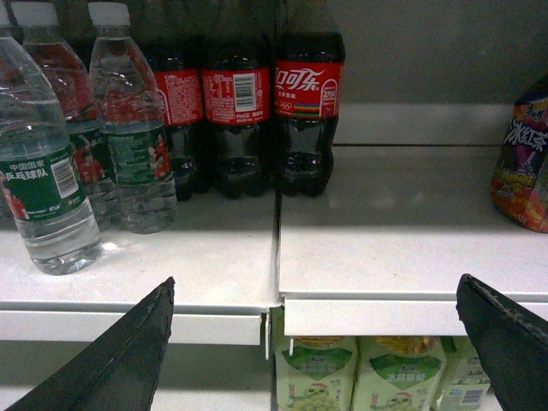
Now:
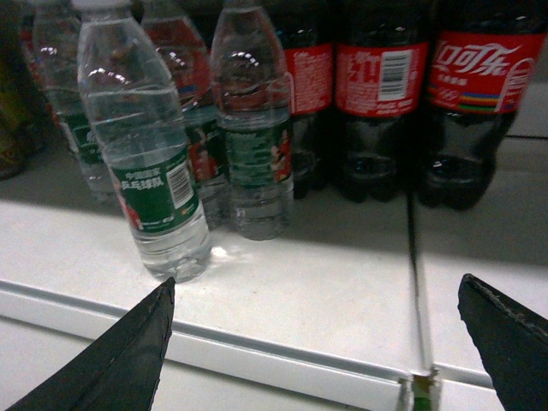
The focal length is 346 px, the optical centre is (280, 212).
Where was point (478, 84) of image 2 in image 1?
[303, 97]
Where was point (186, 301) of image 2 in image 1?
[76, 286]
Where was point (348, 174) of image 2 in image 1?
[224, 175]
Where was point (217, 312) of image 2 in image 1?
[106, 289]
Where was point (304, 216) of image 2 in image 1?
[189, 212]
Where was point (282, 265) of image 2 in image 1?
[167, 249]
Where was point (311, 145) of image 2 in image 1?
[189, 152]
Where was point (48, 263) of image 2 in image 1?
out of view
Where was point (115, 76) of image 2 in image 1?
out of view
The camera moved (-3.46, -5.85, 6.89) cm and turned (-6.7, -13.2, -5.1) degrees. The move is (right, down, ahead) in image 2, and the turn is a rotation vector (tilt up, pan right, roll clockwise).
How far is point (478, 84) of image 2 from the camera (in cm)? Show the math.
Match in image 1: (303, 97)
Lens distortion: small
Corrected for the turn = (303, 97) rotated by (6.7, 13.2, 5.1) degrees = (402, 50)
Disparity in x = 402 - 478 = -76 px
Pixels from centre = 402 - 280 = 122 px
Depth = (focal length * move right - pixels from centre * move ahead) / disparity = (346 * (-3.46) - 122 * 6.89) / (-76) = (-1197.16 - 840.58) / (-76) = -2037.74 / (-76) = 26.8 cm
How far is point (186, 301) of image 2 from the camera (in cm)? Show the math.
Match in image 1: (76, 286)
Lens distortion: small
Corrected for the turn = (76, 286) rotated by (6.7, 13.2, 5.1) degrees = (171, 226)
Disparity in y = 226 - 301 = -75 px
Pixels from centre = 226 - 212 = 14 px
Depth = (focal length * move down - pixels from centre * move ahead) / disparity = (346 * (-5.85) - 14 * 6.89) / (-75) = (-2024.1 - 96.46) / (-75) = -2120.56 / (-75) = 28.3 cm
